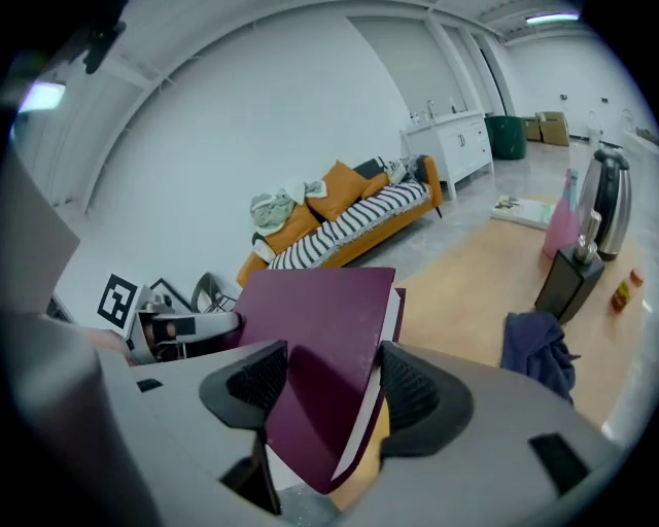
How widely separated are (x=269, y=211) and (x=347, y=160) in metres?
0.925

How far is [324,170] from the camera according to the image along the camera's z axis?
1.389m

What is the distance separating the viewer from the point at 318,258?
1.054m

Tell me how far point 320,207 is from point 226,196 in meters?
0.979

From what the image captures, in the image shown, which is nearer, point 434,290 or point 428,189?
point 434,290

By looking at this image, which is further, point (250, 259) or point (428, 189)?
point (250, 259)

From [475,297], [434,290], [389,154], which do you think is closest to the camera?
[475,297]

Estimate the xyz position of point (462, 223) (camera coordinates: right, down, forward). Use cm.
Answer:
(103.1, -34.3, 102.6)

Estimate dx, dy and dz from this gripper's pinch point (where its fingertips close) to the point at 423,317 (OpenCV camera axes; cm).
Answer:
(18.9, 5.2, 17.9)

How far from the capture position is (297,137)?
1.193m

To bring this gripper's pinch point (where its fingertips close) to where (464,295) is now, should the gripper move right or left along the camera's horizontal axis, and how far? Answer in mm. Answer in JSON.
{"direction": "right", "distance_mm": 277}

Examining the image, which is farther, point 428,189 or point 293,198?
point 293,198

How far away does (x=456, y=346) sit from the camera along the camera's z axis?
212mm

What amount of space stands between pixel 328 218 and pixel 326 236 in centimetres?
30.3

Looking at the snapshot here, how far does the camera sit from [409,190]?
1.020 metres

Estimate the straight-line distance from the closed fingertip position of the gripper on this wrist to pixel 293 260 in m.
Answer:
1.047

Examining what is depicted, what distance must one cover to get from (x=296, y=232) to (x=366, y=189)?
0.743 metres

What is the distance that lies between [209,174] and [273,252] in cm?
104.1

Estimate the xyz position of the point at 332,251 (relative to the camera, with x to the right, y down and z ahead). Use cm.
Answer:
(-2.0, -9.8, 104.7)

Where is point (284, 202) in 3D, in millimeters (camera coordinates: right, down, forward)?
(-425, -541, 1225)

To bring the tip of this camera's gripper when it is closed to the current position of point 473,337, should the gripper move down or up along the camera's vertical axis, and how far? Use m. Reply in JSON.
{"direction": "down", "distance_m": 0.071}

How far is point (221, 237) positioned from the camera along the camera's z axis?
1.446m

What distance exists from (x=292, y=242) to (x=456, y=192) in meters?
1.844

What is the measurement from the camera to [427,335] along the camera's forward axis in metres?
0.255

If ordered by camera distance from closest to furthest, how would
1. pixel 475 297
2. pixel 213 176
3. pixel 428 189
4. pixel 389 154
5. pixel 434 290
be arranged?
pixel 475 297, pixel 434 290, pixel 428 189, pixel 213 176, pixel 389 154

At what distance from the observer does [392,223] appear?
3.425ft

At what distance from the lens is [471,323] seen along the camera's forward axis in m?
0.222
